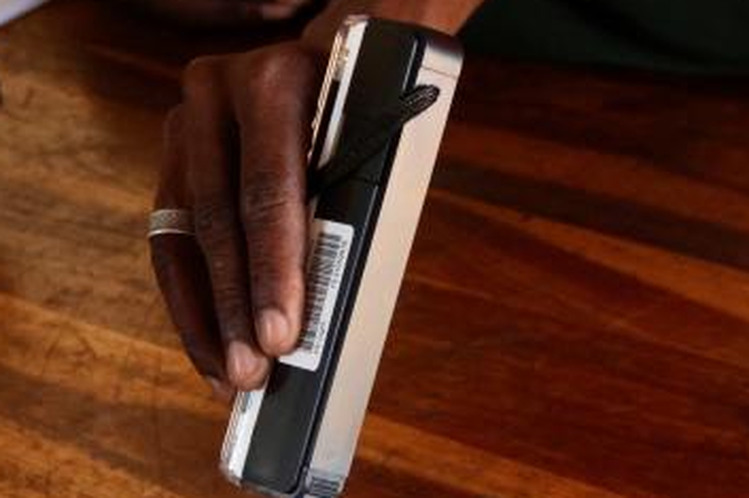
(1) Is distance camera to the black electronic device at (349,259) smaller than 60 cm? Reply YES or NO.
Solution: NO.
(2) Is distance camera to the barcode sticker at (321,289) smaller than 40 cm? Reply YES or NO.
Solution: NO.
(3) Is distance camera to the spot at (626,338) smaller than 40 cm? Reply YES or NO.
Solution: NO.
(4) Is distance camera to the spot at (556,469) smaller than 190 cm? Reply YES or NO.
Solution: YES.
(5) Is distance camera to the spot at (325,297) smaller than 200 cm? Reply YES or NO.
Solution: YES.
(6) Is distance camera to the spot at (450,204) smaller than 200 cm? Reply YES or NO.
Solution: YES.
